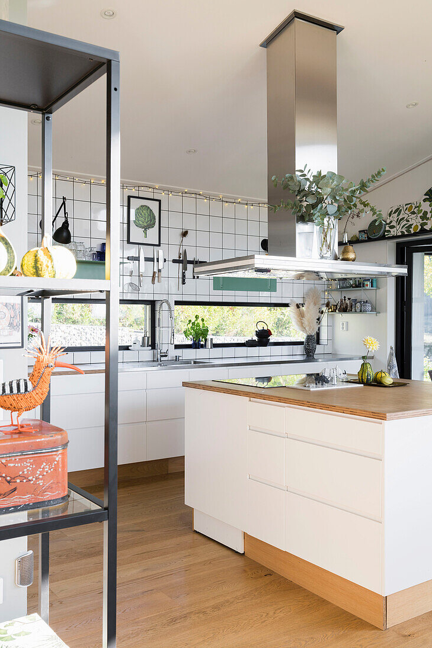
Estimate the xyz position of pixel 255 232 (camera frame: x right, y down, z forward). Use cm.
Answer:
(40, -92, 551)

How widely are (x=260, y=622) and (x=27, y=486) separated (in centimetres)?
162

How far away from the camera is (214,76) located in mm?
3205

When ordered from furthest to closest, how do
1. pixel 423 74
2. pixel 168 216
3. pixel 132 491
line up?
pixel 168 216, pixel 132 491, pixel 423 74

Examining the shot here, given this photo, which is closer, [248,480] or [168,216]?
[248,480]

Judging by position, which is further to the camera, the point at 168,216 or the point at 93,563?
the point at 168,216

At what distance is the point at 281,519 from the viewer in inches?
104

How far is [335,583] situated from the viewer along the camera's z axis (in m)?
2.42

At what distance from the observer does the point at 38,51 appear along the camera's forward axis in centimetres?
108

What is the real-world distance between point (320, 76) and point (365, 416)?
1997 mm

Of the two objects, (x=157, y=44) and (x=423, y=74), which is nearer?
(x=157, y=44)

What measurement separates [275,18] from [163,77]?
28.2 inches

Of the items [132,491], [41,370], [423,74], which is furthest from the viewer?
[132,491]

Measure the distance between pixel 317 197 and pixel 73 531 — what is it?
240cm

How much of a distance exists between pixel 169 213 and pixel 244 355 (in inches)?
60.8

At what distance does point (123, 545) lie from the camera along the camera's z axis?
3.02 meters

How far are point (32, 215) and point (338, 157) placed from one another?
2527mm

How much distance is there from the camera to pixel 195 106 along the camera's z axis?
353 cm

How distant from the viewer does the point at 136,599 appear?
95.8 inches

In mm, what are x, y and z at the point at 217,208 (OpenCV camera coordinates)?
(17, -1119, 5275)

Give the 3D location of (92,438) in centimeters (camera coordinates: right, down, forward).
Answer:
(-91, 84, 402)

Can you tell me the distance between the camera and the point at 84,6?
2.50 meters

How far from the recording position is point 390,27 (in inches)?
113
